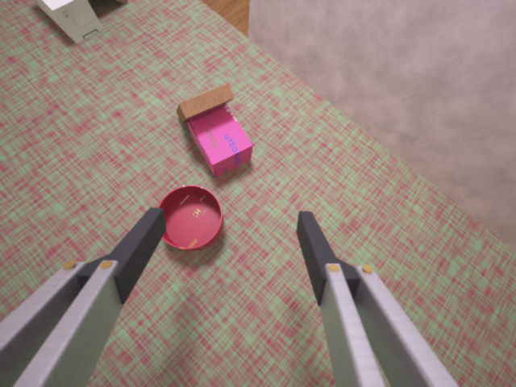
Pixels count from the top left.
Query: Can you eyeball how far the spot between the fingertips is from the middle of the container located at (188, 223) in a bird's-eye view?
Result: Around 4.7 cm.
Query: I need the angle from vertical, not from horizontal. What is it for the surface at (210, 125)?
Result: Around 90°.
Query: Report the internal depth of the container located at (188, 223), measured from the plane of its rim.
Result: Around 2.8 cm.
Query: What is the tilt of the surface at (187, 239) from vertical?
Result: Around 90°.
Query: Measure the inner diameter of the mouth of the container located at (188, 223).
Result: Around 6.1 cm.
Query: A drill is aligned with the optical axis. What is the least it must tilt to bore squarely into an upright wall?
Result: Around 72°.
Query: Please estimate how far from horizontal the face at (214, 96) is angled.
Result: Around 33°.
